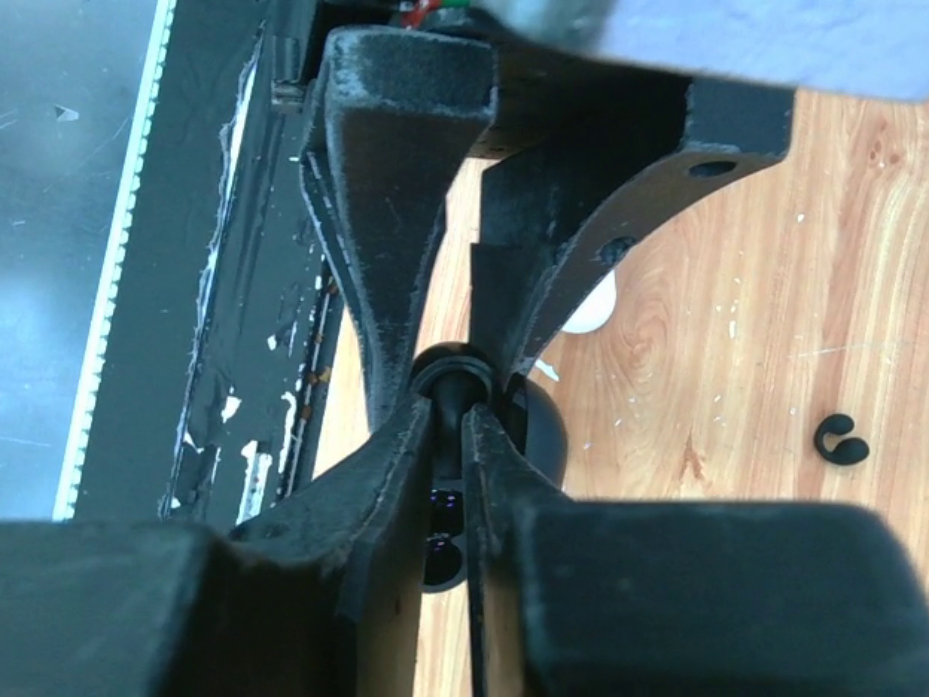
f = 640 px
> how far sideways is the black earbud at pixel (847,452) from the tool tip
right 20.0 cm
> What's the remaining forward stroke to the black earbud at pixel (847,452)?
8.2 cm
